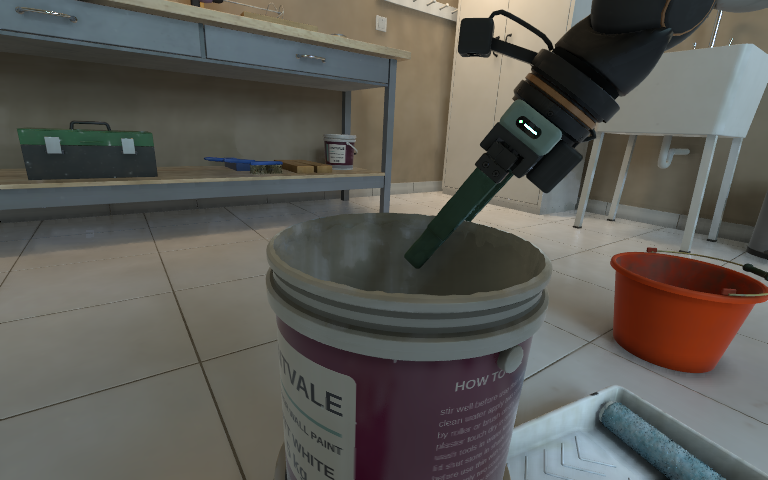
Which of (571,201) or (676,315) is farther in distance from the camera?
(571,201)

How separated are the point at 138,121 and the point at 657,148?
288.2 cm

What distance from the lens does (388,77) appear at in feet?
6.446

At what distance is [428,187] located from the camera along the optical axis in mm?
3086

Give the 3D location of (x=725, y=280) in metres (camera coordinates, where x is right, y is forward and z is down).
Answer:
(0.802, 0.863, 0.095)

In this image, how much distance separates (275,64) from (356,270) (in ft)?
5.100

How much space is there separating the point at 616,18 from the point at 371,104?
2.502 m

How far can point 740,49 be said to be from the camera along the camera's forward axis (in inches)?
56.15

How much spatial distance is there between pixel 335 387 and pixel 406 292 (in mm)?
176

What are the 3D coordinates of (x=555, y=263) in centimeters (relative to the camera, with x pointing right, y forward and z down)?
(68.2, 146.2, 9.4)

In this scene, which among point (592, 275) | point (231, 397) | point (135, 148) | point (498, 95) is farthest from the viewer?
point (498, 95)

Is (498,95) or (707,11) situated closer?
(707,11)

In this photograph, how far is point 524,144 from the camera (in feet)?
0.829

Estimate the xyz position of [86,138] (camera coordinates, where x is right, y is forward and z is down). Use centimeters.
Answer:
(-111.7, 138.0, -38.1)

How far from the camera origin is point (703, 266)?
90.5 cm

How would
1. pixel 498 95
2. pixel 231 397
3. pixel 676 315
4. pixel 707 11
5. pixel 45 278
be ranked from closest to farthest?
1. pixel 707 11
2. pixel 231 397
3. pixel 676 315
4. pixel 45 278
5. pixel 498 95

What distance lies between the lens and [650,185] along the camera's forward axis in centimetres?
224.3

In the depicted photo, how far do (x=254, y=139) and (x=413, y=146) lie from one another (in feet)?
4.052

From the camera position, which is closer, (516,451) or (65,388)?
(516,451)

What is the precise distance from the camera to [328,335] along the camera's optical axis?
183 mm

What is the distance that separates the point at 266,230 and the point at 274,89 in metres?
0.964

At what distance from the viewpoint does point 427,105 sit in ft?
9.416

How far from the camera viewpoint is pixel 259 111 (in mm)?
2161
